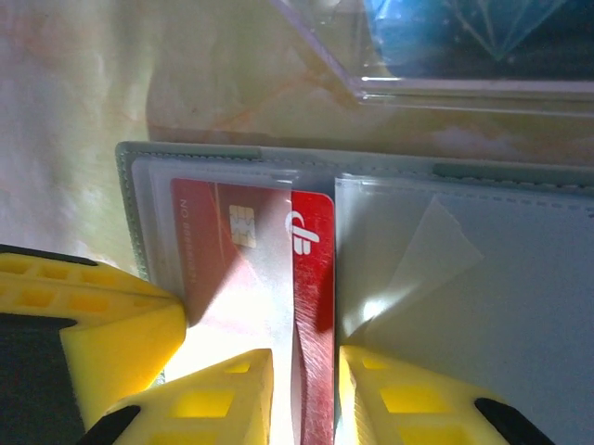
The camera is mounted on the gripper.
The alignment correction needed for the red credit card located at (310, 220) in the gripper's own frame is 0 centimeters right and 4 centimeters up.
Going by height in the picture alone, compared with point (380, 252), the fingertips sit lower.
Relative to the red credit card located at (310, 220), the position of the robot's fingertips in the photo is lower.
